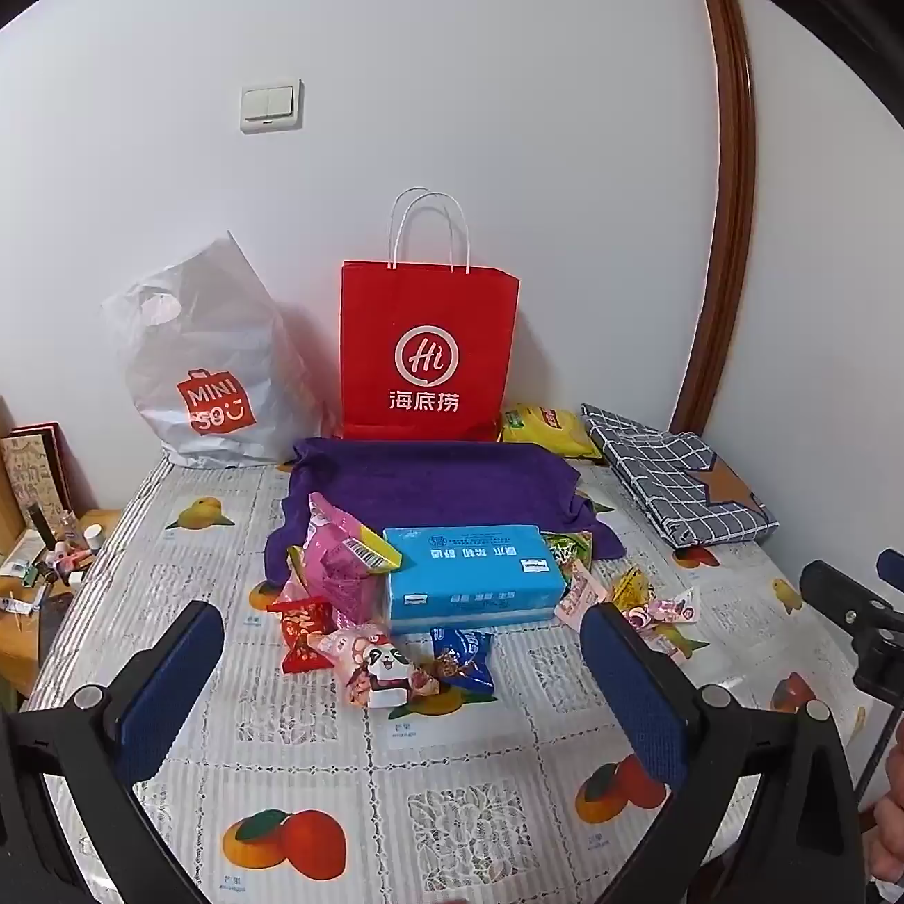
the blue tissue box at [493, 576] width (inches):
3.6
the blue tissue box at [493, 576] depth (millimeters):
351
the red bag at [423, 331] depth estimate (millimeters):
528
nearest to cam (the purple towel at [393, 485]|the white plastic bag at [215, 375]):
white plastic bag
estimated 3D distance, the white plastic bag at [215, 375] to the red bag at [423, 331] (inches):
10.6
